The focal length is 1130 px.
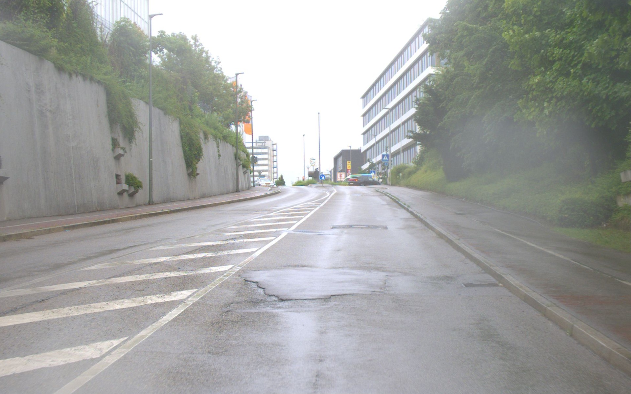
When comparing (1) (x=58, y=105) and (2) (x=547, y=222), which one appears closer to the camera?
(2) (x=547, y=222)

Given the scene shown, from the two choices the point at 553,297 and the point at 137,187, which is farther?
the point at 137,187

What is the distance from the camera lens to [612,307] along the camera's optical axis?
11.8 metres

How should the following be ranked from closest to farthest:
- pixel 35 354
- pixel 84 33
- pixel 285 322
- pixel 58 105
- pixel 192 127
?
1. pixel 35 354
2. pixel 285 322
3. pixel 58 105
4. pixel 84 33
5. pixel 192 127

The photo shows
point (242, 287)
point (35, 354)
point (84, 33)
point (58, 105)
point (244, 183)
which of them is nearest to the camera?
point (35, 354)

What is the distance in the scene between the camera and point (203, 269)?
17.1 metres

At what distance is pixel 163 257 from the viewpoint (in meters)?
19.2

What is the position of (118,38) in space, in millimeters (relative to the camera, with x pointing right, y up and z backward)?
(-8415, 6614, -48640)

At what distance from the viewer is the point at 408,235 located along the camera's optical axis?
2613 cm

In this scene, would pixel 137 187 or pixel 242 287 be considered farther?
pixel 137 187

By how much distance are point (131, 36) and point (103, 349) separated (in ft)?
138

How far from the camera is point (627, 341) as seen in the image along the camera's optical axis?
956cm

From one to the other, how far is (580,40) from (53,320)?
76.1ft

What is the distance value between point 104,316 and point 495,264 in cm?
781

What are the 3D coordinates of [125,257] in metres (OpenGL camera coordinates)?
(-3.20, -1.10, -19.13)

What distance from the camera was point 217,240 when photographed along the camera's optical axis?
2414 centimetres

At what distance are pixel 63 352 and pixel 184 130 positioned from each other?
151 ft

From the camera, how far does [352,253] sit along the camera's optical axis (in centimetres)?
2057

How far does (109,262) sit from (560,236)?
10101 millimetres

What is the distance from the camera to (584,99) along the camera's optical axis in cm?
3049

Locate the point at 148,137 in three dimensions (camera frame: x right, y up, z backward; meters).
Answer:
(-6.99, 2.36, -47.73)

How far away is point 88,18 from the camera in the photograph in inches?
1706

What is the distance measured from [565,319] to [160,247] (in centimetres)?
1203
